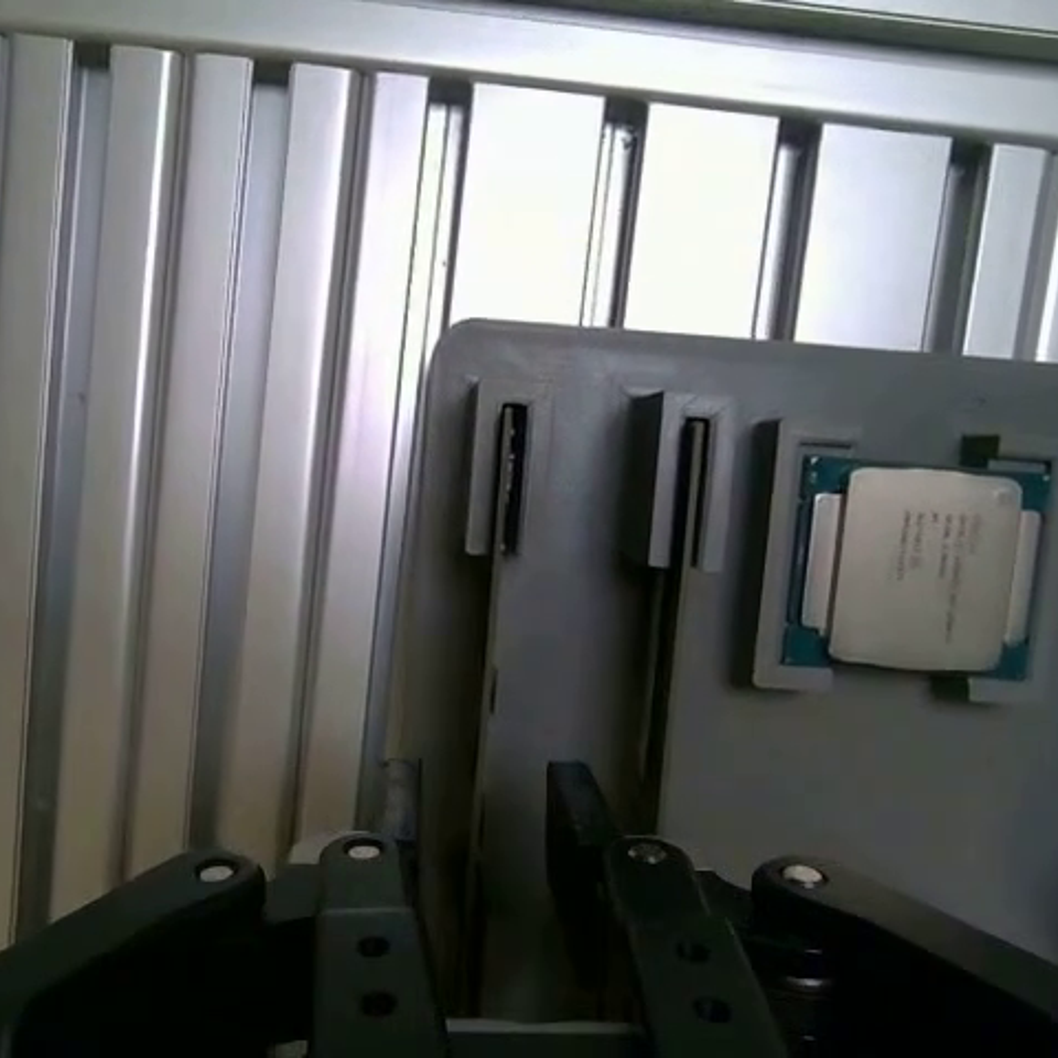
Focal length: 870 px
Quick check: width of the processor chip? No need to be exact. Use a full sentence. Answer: The span of the processor chip from edge to edge is 0.04 m.
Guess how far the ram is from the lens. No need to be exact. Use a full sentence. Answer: From where the picture was taken, the ram is about 0.19 m away.
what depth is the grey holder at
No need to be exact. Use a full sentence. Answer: The estimated depth of the grey holder from the camera is 0.19 m.
